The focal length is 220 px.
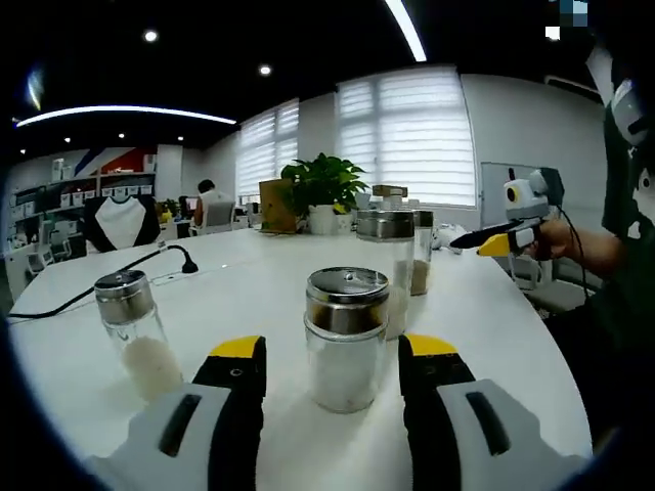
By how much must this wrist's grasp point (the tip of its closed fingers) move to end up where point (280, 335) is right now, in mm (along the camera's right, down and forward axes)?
(-52, 42, 75)

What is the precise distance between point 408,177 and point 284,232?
181.8cm

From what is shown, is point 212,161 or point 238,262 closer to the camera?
point 238,262

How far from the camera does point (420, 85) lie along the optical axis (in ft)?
6.32

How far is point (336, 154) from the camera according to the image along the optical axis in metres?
2.62

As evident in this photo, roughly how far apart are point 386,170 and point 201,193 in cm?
227.2

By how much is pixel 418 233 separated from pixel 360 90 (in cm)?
286.8

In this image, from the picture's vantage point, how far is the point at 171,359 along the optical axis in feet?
0.34

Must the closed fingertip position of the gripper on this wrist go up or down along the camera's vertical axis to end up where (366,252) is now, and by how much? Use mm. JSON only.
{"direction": "up", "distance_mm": 43}

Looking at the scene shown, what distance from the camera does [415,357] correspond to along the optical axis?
0.08m

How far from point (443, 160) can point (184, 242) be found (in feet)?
7.82

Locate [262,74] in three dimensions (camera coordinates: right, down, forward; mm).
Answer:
(-1065, -2493, 2310)

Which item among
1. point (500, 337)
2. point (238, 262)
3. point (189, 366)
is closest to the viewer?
point (189, 366)

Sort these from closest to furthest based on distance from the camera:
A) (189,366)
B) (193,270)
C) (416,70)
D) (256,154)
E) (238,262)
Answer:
(189,366)
(193,270)
(238,262)
(416,70)
(256,154)

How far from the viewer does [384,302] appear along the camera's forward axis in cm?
10.3

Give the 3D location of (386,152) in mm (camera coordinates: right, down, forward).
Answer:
(604, -1062, 2322)

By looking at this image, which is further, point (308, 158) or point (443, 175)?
point (308, 158)

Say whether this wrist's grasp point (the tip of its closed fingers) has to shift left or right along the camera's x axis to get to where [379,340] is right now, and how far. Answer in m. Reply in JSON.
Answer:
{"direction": "right", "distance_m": 0.026}

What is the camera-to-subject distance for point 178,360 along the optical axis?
5.20 inches

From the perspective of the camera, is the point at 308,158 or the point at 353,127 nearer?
the point at 353,127

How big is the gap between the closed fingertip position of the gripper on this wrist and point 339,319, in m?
0.03

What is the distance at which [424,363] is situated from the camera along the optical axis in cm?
7.7

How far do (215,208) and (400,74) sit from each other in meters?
2.78

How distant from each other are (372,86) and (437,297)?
2895mm

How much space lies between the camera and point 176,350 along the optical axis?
145 mm

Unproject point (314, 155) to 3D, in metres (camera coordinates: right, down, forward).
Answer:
(-0.277, -1.201, 2.783)

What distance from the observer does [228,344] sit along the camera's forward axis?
0.09 meters
